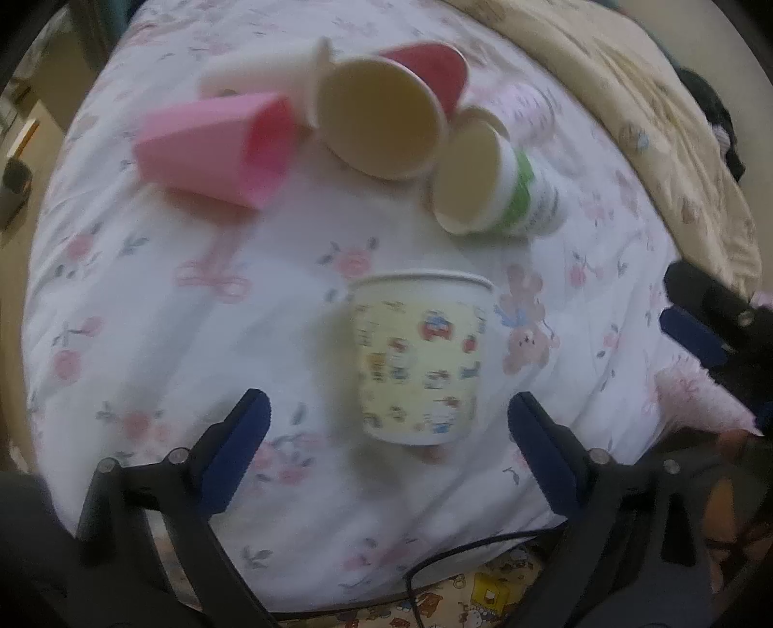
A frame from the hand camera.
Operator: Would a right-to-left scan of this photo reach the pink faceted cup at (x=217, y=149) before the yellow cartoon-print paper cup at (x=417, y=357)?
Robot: no
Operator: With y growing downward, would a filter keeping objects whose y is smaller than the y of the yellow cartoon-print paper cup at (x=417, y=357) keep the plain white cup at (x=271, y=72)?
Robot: yes
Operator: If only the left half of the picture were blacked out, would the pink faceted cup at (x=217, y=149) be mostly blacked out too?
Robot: yes
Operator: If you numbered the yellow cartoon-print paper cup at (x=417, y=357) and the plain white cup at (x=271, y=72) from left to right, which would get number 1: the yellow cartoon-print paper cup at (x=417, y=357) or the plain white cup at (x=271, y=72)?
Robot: the plain white cup
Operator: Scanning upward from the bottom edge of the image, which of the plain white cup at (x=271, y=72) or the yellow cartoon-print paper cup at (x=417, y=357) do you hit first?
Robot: the yellow cartoon-print paper cup
